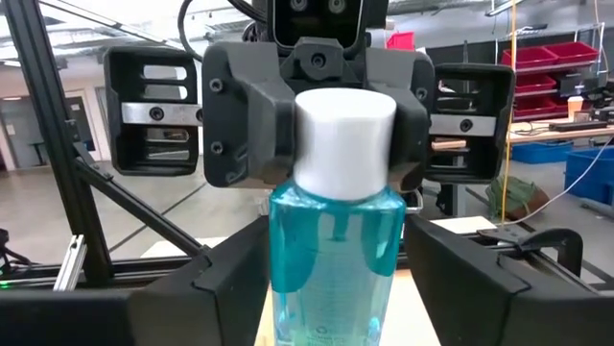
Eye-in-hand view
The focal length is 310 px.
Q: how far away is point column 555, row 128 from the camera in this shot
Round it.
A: Roughly 7 ft from the viewpoint.
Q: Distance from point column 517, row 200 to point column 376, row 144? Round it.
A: Estimated: 10 ft.
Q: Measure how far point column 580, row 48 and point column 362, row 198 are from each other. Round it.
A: ~17 ft
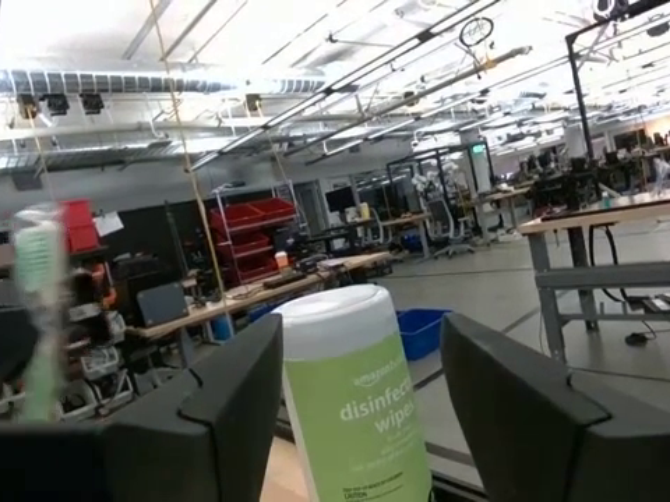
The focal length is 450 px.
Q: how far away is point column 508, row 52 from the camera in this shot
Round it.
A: Roughly 17 ft from the viewpoint.
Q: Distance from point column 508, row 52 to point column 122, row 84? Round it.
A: Estimated: 14 ft.
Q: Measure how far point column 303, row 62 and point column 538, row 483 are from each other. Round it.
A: ~17 ft
